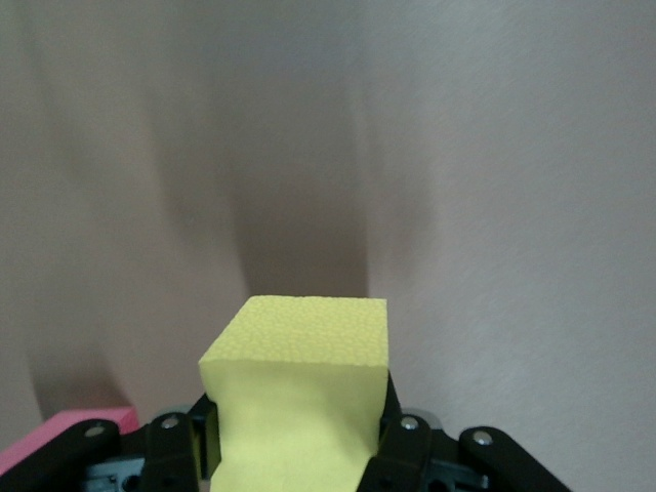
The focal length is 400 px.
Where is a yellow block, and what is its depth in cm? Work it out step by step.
Location: (294, 371)
Endpoints: (207, 394), (384, 394)
Size in pixels = 384 - 207 = 177 px
True size ~ 5.7 cm
Depth = focal length * true size / size in pixels = 400 * 5.7 / 177 = 12.9 cm
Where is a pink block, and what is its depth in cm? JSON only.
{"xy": [124, 415], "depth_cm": 25.2}
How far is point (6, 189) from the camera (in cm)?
25.0
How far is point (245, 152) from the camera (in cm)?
21.6
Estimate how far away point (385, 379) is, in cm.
11.7
